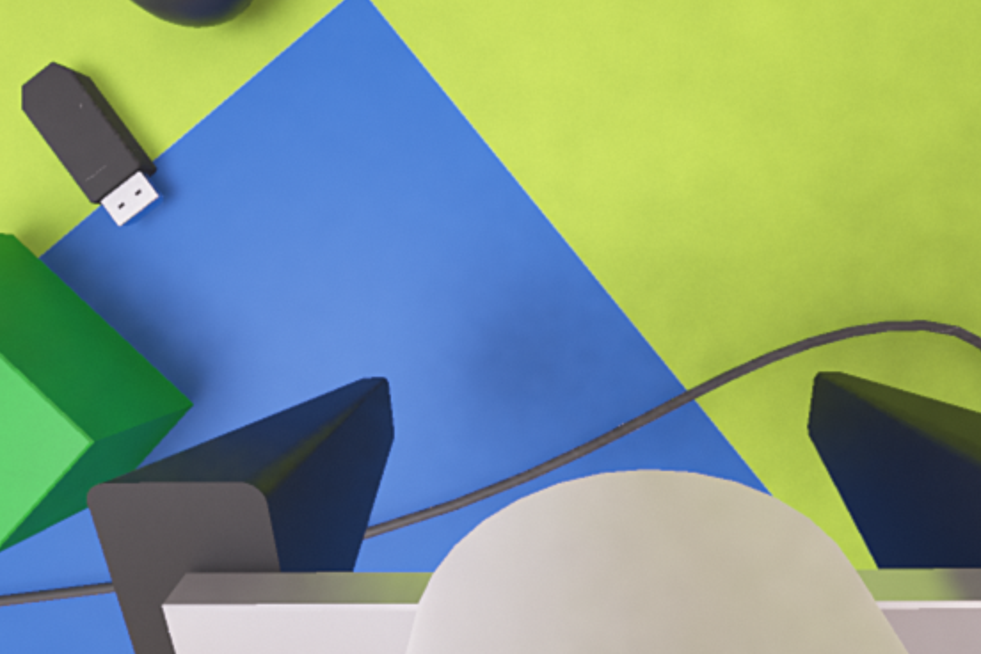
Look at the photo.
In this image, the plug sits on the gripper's left.
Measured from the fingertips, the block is 12.7 cm away.
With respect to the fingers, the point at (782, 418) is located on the right.
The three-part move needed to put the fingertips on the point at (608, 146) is 0.5 cm to the right, 5.2 cm up and 5.4 cm forward.
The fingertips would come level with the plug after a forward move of 4.9 cm.
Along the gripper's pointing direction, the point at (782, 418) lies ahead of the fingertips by 3.0 cm.
